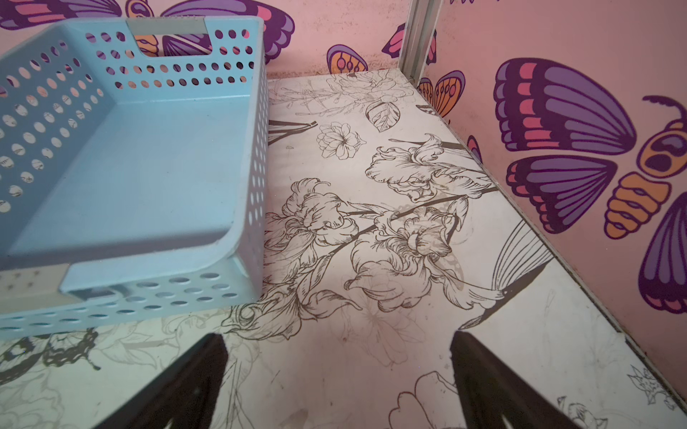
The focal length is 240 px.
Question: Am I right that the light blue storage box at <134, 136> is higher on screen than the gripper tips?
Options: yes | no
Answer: yes

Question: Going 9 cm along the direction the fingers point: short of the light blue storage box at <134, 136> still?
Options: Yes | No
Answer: Yes

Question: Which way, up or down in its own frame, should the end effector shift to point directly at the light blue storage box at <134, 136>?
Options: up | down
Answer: up

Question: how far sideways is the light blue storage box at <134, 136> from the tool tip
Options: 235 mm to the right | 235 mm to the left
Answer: 235 mm to the left

